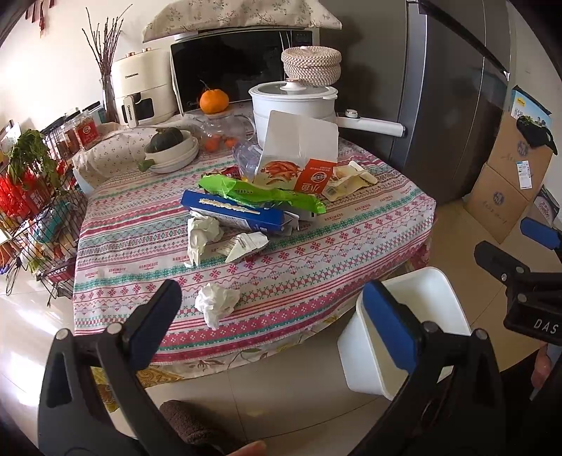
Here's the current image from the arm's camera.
**I need to know which is nearer the camera, the spot at [319, 401] or the green wrapper at [260, 193].**
the green wrapper at [260, 193]

**Could you estimate how far the orange carton at [313, 175] is from the camera, in metres?**
0.341 metres

**Depth to the blue box at [232, 210], please. Measure in metres.**
0.307 metres

**Range to the spot at [407, 275], in metres?**
0.350 metres

**Let me know the depth of the yellowish pouch at [351, 179]. Measure in metres.**
0.467 metres

**Given 0.7 metres, is the spot at [194, 235] nearer the camera than that? Write 1 for yes and 0 for no.**
1

**Depth estimate for the white box at [299, 147], please. Measure in metres.**
0.305 metres

